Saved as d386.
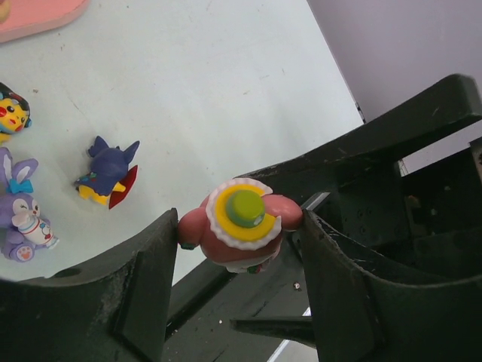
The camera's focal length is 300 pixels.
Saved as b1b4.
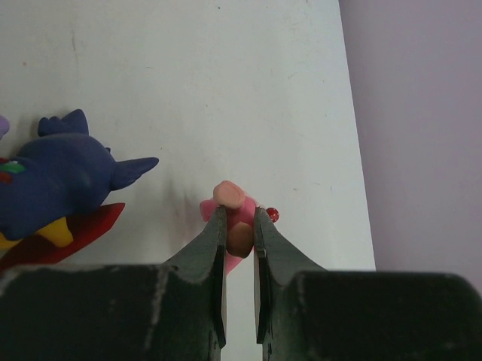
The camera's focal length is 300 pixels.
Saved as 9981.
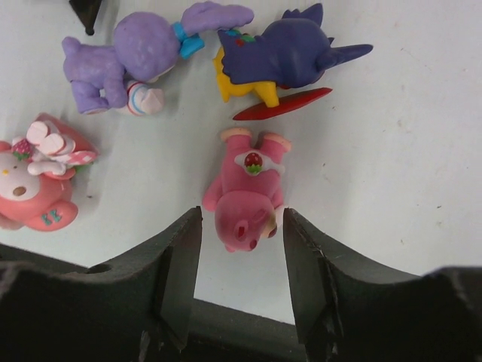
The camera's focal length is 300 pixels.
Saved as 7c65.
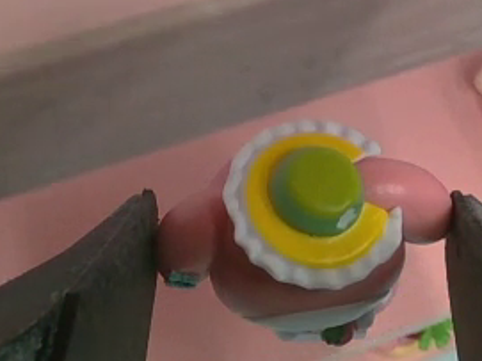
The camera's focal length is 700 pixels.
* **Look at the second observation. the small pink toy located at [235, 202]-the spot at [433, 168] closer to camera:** small pink toy located at [235, 202]
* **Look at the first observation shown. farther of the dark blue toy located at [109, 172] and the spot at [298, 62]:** spot at [298, 62]
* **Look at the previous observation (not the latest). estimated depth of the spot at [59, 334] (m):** 0.04
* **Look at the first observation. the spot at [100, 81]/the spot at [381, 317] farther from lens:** spot at [100, 81]
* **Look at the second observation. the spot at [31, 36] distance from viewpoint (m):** 0.14
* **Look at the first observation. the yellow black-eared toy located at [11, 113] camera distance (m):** 0.24
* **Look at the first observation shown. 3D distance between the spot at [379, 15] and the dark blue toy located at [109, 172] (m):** 0.59
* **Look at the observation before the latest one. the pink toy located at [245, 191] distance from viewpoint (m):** 0.15
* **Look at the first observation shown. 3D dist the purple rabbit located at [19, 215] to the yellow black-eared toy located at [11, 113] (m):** 0.09
